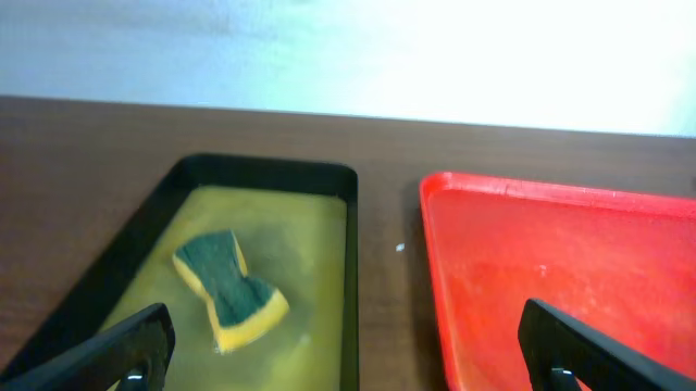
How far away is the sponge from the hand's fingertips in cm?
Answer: 16.5
